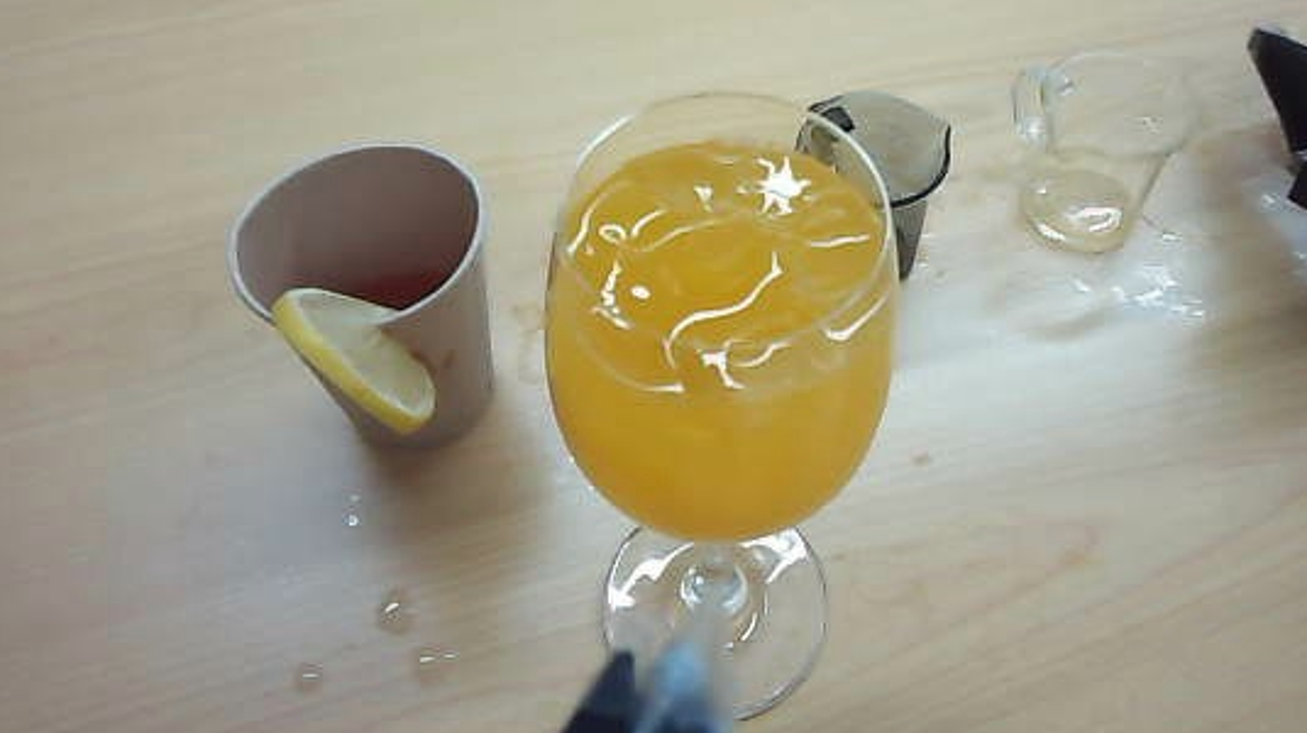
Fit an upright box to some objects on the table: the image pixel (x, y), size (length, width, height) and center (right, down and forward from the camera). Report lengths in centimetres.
wine glass: [721, 301], [7.0, 6.9, 19.1], [1.7, 2.7, 29.6] cm

